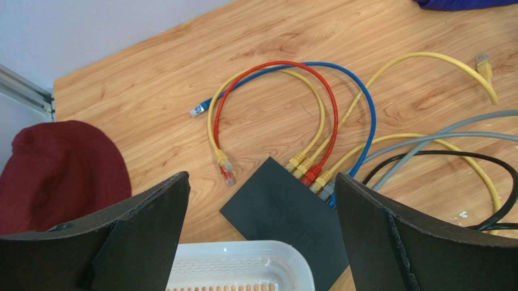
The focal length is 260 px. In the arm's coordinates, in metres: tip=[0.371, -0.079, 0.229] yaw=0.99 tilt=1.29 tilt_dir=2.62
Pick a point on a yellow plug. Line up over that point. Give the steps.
Yellow plug: at (299, 157)
Going straight down, the gripper lands at: (291, 224)
Error right in the image ~ 0.013 m
Error up in the image ~ 0.093 m
Image right, in the arm's axes = (cos(yaw), sin(yaw)) = (cos(0.99), sin(0.99)) = (0.549, 0.836)
Image up, in the arm's axes = (-sin(yaw), cos(yaw)) = (-0.836, 0.549)
Move = error right * image right + error up * image up = 0.013 * (0.549, 0.836) + 0.093 * (-0.836, 0.549) = (-0.071, 0.062) m
Goal = tip + move = (0.371, -0.079) + (-0.071, 0.062) = (0.300, -0.017) m
Distance to move = sqrt((-0.071)**2 + 0.062**2) = 0.094 m
Lined up before the move (within 0.02 m)? 0.094 >= 0.02, so no
